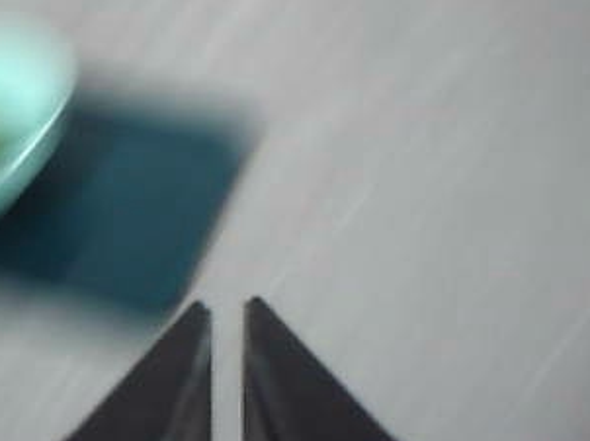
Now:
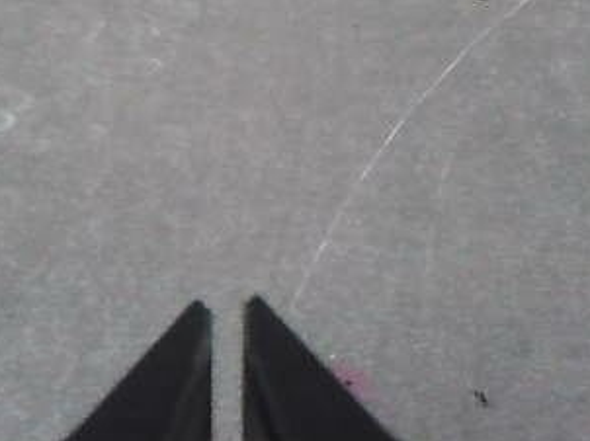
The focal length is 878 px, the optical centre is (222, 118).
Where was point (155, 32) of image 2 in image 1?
[468, 139]
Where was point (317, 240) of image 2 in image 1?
[561, 345]
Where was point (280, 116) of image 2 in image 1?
[552, 234]
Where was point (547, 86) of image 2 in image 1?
out of view
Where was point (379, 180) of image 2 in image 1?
out of view
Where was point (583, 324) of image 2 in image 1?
out of view
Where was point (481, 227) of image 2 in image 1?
out of view
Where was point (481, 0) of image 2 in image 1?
out of view
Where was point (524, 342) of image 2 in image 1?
out of view
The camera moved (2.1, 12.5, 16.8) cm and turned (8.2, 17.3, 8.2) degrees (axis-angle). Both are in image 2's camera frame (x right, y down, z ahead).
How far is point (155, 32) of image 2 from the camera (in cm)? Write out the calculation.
Same point in image 1: (468, 139)
Lens distortion: small
Without the rotation = (468, 139) rotated by (-8.2, -17.3, -8.2) degrees = (208, 247)
Shift in y = 247 - 32 = 215 px
Pixels from centre = 247 - 118 = 129 px
Depth = (focal length * move down - pixels from centre * move ahead) / shift = (878 * 12.5 - 129 * 16.8) / 215 = (10975 - 2167.2) / 215 = 8807.8 / 215 = 41.0 cm
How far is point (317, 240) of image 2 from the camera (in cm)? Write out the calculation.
Same point in image 1: (561, 345)
Lens distortion: small
Without the rotation = (561, 345) rotated by (-8.2, -17.3, -8.2) degrees = (325, 432)
Shift in y = 432 - 240 = 192 px
Pixels from centre = 432 - 118 = 314 px
Depth = (focal length * move down - pixels from centre * move ahead) / shift = (878 * 12.5 - 314 * 16.8) / 192 = (10975 - 5275.2) / 192 = 5699.8 / 192 = 29.7 cm
